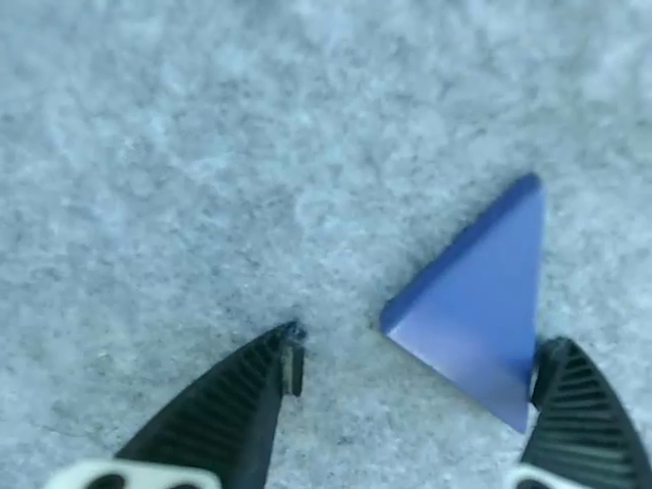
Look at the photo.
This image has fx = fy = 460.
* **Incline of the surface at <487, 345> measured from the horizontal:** 4°
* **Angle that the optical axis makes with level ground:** 65°
